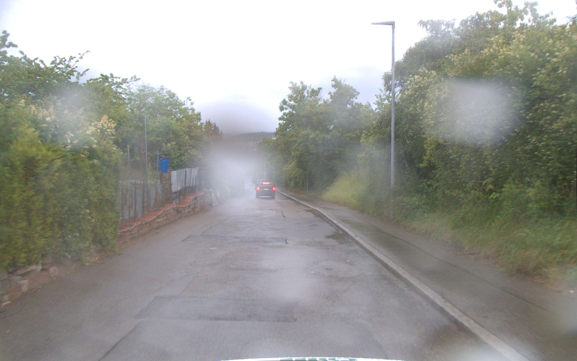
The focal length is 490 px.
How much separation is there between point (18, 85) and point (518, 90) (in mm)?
31400

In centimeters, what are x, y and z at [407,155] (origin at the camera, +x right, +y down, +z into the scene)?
(371, -67, 1567)

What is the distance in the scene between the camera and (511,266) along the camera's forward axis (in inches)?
279

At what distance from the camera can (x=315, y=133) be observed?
35287mm

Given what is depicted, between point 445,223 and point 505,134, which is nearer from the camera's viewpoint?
point 505,134

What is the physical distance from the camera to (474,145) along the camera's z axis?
10.0 metres

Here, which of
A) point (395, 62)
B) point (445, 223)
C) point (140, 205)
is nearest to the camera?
point (445, 223)

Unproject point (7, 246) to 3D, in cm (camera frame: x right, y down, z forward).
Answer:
(-356, 82, 605)

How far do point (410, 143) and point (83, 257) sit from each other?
11048mm

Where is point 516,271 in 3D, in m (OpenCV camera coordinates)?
(3.22, 1.29, 7.00)

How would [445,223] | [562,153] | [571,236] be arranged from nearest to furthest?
[571,236] < [562,153] < [445,223]

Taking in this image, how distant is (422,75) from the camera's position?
13971mm

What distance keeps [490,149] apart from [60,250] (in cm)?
805

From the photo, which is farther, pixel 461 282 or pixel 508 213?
pixel 508 213

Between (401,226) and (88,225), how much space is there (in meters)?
8.72

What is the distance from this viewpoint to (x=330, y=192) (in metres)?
31.3

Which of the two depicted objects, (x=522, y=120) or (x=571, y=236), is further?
(x=522, y=120)

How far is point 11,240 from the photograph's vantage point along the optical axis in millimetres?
5961

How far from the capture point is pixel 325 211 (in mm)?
21824

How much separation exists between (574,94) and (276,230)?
383 inches

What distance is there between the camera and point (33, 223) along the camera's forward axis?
265 inches

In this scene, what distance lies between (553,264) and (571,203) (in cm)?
167

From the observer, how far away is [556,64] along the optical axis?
7366mm
